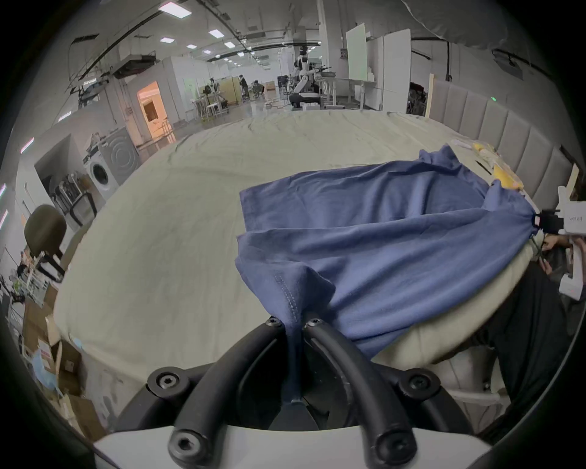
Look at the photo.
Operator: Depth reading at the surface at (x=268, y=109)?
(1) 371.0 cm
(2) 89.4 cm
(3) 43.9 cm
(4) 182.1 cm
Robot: 1
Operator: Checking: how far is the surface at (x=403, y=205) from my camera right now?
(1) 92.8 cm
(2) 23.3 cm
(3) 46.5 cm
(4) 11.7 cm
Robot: 2
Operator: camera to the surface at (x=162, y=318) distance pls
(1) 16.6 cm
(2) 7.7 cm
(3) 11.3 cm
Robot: 1
